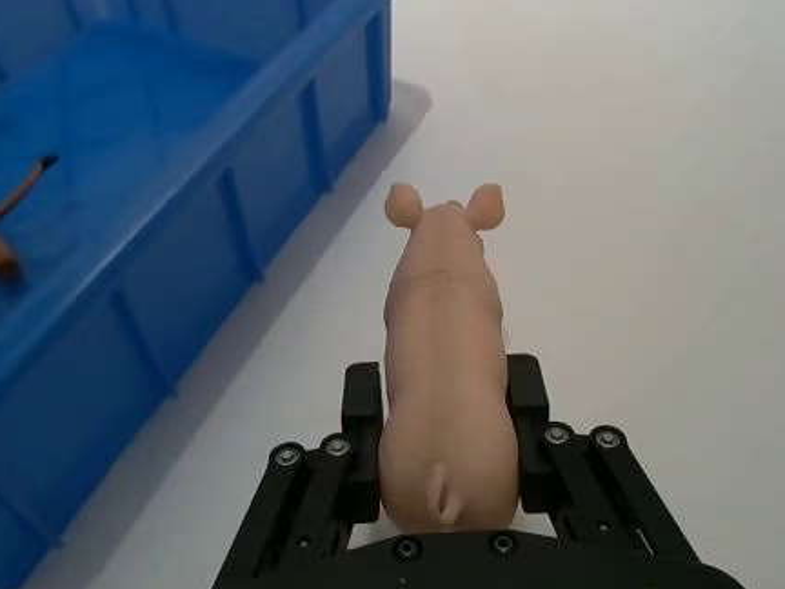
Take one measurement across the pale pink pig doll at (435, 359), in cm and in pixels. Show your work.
True size ≈ 2.7 cm
Opposite edges: (384, 359), (506, 359)
Size in the image = 506 - 384 = 122 px
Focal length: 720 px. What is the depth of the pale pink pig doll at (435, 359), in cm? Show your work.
Distance from the camera = focal length × true size / size in the image = 720 × 2.7 / 122 = 15.9 cm
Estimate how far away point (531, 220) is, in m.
0.27
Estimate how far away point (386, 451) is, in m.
0.15
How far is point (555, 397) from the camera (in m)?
0.22
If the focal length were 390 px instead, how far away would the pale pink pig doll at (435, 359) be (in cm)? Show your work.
Distance from the camera = focal length × true size / size in the image = 390 × 2.7 / 122 = 8.6 cm
